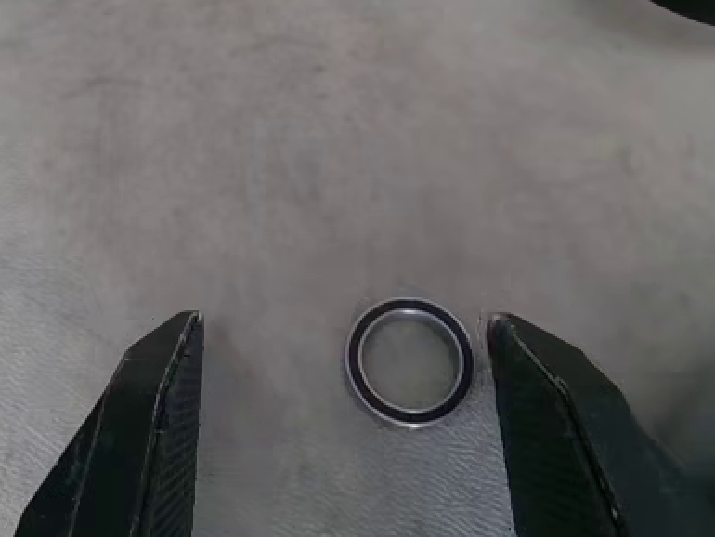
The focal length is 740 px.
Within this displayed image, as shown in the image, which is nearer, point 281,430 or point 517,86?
point 281,430

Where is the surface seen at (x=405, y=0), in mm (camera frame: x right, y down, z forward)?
(9, -50, 138)

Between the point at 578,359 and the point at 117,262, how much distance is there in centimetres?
6.5

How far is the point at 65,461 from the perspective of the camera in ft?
0.222

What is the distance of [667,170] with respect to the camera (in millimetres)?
131

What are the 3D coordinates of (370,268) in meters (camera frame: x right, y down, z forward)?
(0.002, 0.000, 0.114)

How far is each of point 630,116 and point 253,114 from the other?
0.066 meters

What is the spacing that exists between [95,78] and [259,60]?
0.029 m

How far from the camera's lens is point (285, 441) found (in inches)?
3.97

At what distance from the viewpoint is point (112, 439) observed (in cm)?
7.0

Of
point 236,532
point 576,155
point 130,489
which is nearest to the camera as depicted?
point 130,489

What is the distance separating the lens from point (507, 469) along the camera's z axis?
0.315 feet

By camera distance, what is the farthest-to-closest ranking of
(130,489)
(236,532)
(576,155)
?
1. (576,155)
2. (236,532)
3. (130,489)

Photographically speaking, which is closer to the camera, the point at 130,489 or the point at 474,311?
the point at 130,489

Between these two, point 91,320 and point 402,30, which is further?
point 402,30

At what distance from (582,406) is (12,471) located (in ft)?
0.234

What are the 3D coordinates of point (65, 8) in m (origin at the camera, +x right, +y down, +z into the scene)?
(-0.053, -0.047, 0.125)

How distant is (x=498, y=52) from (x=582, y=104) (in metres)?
0.017

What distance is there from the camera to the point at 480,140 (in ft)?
0.416

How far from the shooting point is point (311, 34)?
5.16 inches

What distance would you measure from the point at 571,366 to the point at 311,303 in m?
0.040

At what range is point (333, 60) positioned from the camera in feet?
0.424

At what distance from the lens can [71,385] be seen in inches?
3.91
